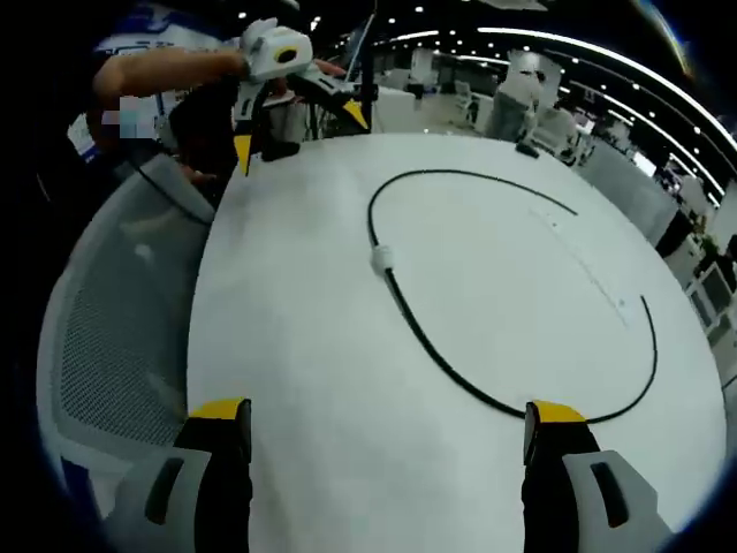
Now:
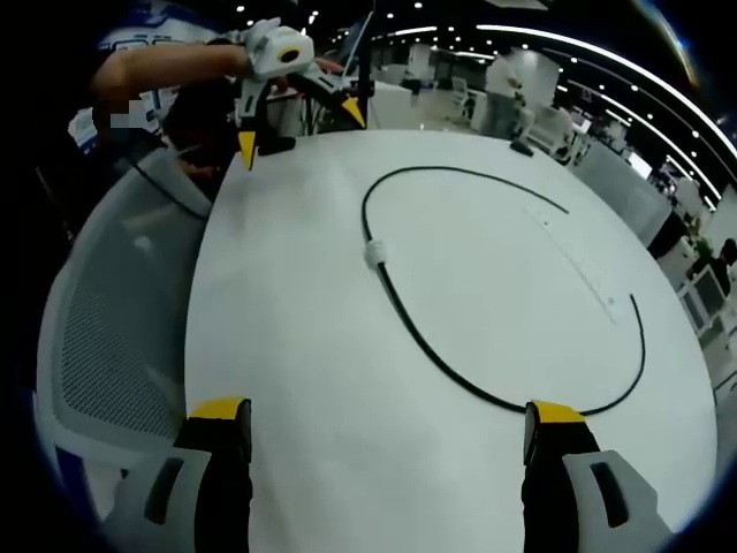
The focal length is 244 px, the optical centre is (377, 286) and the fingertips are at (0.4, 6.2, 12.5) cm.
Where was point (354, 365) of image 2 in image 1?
[361, 370]
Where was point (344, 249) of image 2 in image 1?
[350, 255]
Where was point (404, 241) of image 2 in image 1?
[411, 244]
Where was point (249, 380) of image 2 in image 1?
[253, 385]
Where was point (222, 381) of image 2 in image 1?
[225, 385]
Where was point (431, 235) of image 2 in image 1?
[438, 239]
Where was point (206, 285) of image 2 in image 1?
[209, 291]
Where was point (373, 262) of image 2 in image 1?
[380, 267]
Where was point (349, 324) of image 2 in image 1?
[356, 329]
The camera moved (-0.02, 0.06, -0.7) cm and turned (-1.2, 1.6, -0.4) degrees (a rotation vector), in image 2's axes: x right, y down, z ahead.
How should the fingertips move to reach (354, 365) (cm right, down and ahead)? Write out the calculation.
Match in image 1: (361, 370)
Lens distortion: small
Without the rotation = (361, 370) rotated by (1.2, -1.6, 0.4) degrees = (354, 364)
Parallax in y = 364 - 365 = -1 px, too small to triangulate
Depth by eye ≈ 20.9 cm
Right of the camera ≈ -2.1 cm
Down from the camera ≈ 7.1 cm
From the fingertips = (right, down, depth) - fingertips = (-2.1, 7.1, 20.9) - (0.4, 6.2, 12.5) = (-2.5, 0.9, 8.4) cm
Is that point where the fingertips would close? no
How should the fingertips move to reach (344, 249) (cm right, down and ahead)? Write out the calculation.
Match in image 1: (350, 255)
Lens distortion: small
Without the rotation = (350, 255) rotated by (1.2, -1.6, 0.4) degrees = (343, 249)
Parallax in x = 343 - 344 = -1 px, too small to triangulate
Depth by eye ≈ 29.7 cm
Right of the camera = (x - centre x) × depth / focal length = (344 - 377) × 29.7 / 244 = -4.0 cm
Down from the camera = (y - centre y) × depth / focal length = (249 - 286) × 29.7 / 244 = -4.5 cm
From the fingertips = (right, down, depth) - fingertips = (-4.0, -4.5, 29.7) - (0.4, 6.2, 12.5) = (-4.4, -10.7, 17.2) cm
Is that point where the fingertips would close? no
